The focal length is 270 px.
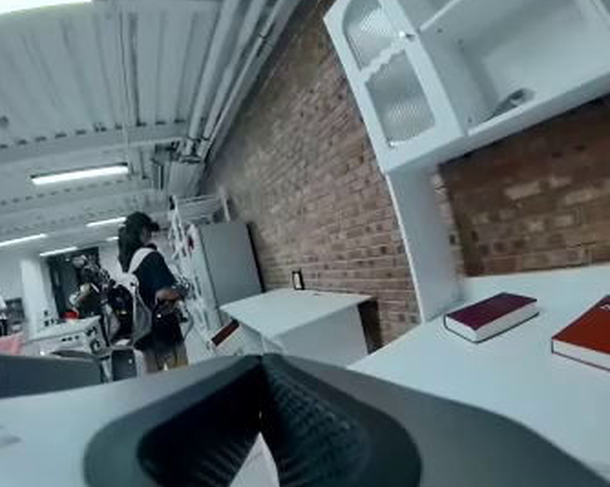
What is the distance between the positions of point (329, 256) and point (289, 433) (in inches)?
64.96

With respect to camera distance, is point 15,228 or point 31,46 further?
point 15,228

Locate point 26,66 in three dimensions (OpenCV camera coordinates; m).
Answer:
(-2.002, -1.272, 1.171)

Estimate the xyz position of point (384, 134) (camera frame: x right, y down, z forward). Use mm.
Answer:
(249, -329, 806)

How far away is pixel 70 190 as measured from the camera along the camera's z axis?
3450mm

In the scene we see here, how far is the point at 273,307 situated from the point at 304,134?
1.103 metres

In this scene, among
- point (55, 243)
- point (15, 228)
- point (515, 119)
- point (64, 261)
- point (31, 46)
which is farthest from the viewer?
point (64, 261)

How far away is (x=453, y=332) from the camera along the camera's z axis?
731 mm

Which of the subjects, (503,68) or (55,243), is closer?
(503,68)

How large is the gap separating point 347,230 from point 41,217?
17.509ft

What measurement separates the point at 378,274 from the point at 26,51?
8.893 feet

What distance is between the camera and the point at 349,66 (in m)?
0.825

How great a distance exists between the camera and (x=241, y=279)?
2598 mm

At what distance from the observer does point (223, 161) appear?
2.991 meters

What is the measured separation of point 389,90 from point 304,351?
43.39 inches

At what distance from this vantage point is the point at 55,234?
12.743 ft

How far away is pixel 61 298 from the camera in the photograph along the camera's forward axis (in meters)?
4.630

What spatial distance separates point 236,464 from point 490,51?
104.1cm

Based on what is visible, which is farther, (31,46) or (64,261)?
(64,261)

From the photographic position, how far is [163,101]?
2.328 m

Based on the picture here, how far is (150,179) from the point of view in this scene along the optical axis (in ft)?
13.186

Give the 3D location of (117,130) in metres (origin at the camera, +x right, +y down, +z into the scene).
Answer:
(-2.038, -1.230, 2.467)

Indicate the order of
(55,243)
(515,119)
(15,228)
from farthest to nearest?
(55,243), (15,228), (515,119)
